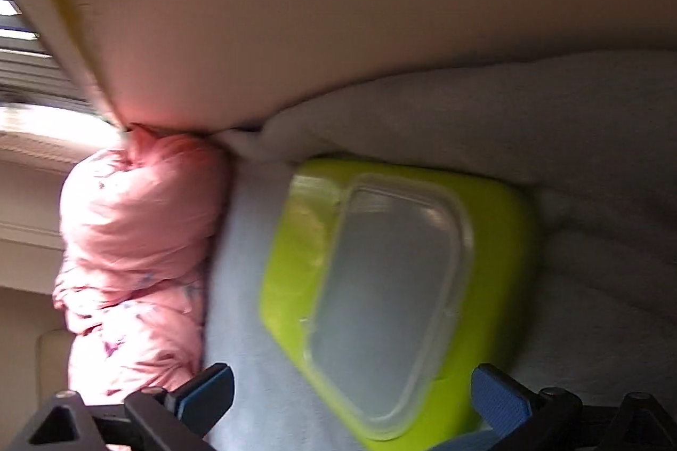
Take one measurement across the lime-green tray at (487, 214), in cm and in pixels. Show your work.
Real size ~ 22.3 cm
Opposite edges: (359, 441), (423, 168)
Size in pixels = sqrt((423 - 359)**2 + (441 - 168)**2) = 280 px
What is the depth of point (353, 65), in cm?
25.0
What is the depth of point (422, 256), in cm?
28.5
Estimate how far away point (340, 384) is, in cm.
34.3
